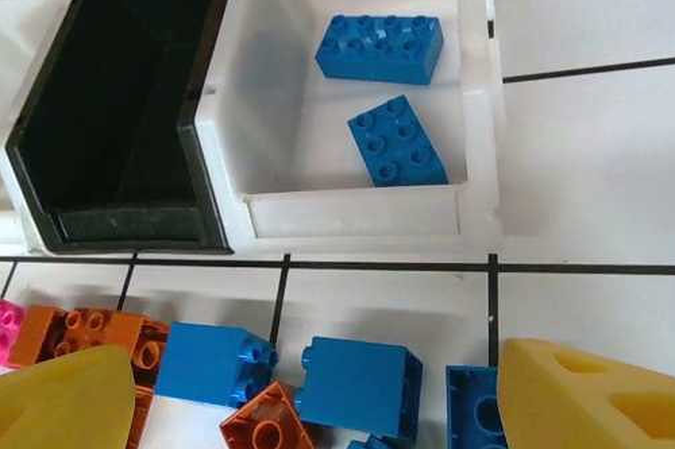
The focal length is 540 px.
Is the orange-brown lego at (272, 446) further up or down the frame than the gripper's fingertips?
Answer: Down.
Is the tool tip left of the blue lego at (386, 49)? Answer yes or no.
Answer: Yes.
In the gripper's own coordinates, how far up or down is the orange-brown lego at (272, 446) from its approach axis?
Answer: Down: 120 millimeters.
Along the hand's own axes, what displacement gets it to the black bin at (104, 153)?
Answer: Left: 125 millimeters, down: 63 millimeters, forward: 234 millimeters.
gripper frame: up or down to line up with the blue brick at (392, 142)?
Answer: Down.
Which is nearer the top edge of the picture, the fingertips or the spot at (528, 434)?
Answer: The fingertips.
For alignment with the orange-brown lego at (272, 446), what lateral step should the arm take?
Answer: Left: 14 millimeters.
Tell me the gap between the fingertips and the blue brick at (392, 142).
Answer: Around 174 millimeters.
